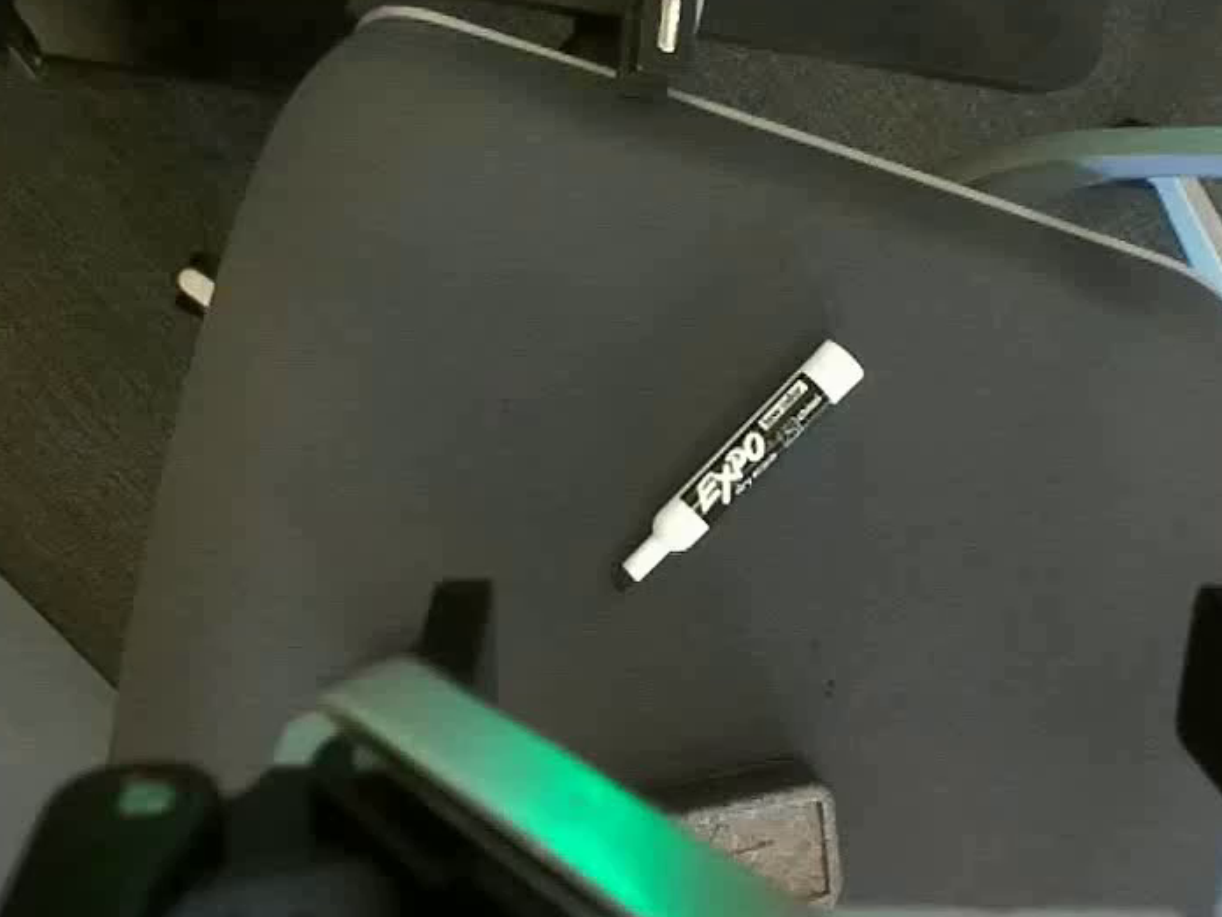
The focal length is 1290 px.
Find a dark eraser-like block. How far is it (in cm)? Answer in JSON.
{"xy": [783, 844], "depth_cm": 49.0}
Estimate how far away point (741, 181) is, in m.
0.47
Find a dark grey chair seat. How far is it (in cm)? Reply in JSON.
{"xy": [1020, 476], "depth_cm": 51.2}
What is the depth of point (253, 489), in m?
0.45
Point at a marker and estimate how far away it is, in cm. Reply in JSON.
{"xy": [745, 464], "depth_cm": 47.6}
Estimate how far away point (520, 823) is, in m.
0.09
